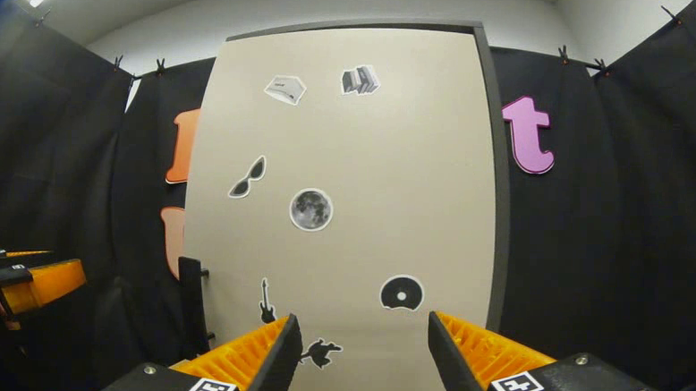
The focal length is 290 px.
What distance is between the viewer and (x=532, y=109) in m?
0.913

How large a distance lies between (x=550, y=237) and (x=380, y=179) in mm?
924

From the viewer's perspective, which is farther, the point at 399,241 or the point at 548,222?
the point at 548,222

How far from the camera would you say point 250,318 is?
0.916 feet

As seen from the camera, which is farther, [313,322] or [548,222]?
[548,222]

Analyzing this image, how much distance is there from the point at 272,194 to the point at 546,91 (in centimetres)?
119.7

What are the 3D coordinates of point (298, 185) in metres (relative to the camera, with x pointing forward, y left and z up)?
(0.293, 0.051, 0.011)

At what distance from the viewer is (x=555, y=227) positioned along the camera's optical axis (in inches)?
33.56

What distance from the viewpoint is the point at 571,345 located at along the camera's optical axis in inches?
25.19

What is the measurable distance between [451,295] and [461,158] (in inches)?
6.56

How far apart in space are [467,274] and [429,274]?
4.2 centimetres

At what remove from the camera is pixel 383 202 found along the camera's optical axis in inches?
11.32

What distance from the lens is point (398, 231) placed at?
0.929ft

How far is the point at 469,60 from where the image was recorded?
309 mm

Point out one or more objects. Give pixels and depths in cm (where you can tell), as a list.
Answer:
- rigid cabinet door (358, 215): 28.6 cm
- handle (193, 305)

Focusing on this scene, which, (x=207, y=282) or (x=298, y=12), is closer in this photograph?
(x=207, y=282)

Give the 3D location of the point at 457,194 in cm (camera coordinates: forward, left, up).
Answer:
(28.5, -11.5, 0.1)

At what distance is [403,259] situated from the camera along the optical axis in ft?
0.917
